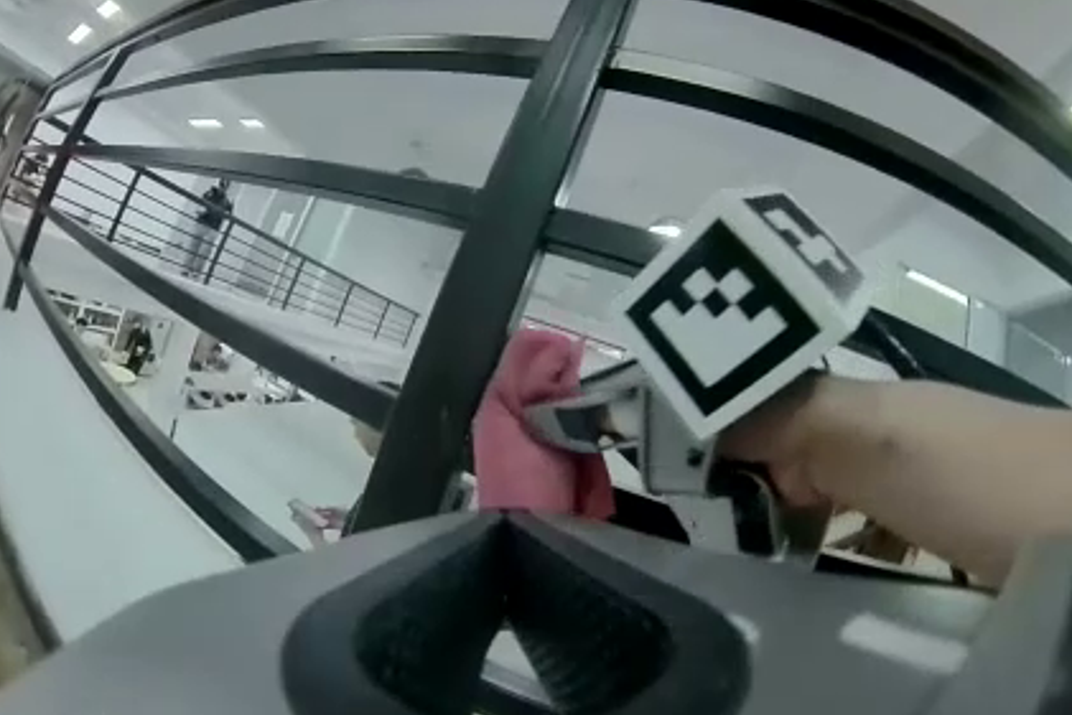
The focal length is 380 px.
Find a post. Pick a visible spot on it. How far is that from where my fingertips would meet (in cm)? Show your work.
Where the fingertips would meet: pixel (528, 506), depth ~ 11.0 cm
Post: pixel (502, 227), depth ~ 25.7 cm
Ahead = object depth - fingertip depth = 25.7 - 11.0 = 14.7 cm
Right of the fingertips ~ -0.7 cm
Down from the fingertips ~ -12.3 cm
Total distance = sqrt(ahead**2 + right**2 + down**2) = sqrt(14.7**2 + (-0.7)**2 + (-12.3)**2) = 19.2 cm
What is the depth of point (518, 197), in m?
0.259
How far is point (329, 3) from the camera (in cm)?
298.0
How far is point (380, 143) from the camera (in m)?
4.586
